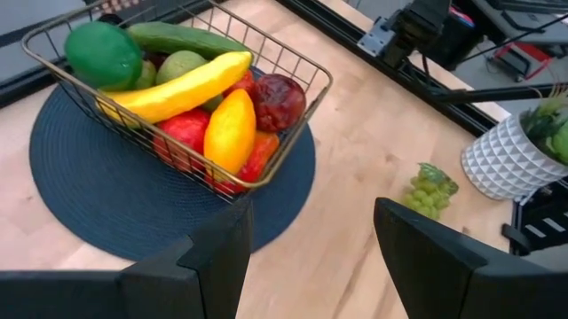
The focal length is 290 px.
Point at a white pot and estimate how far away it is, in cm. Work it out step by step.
Location: (508, 167)
Endpoints: (484, 193), (533, 145)
Size in the image = √((533 − 484)² + (193 − 145)²) = 69 px
Real size ≈ 12.2 cm
Depth = focal length × real size / size in the image = 290 × 12.2 / 69 = 51.3 cm
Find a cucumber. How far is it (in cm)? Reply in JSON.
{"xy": [161, 36], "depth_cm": 36.3}
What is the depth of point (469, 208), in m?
0.52
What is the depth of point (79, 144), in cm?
36.0
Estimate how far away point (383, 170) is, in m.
0.50
